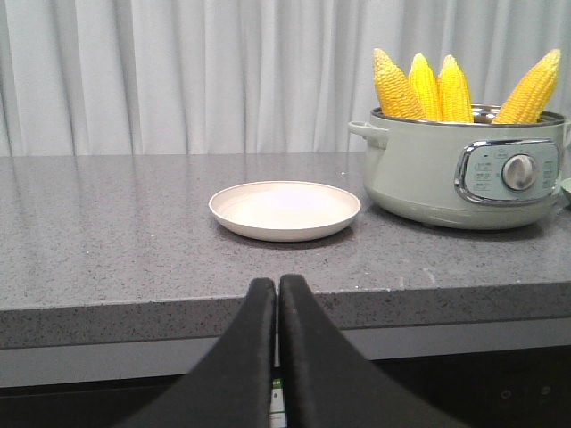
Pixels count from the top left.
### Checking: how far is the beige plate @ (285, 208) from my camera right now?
61.2 centimetres

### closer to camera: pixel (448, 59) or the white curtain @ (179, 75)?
pixel (448, 59)

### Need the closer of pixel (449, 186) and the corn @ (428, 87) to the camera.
pixel (449, 186)

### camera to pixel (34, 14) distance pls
88.5 centimetres

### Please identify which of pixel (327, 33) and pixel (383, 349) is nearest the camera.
pixel (383, 349)

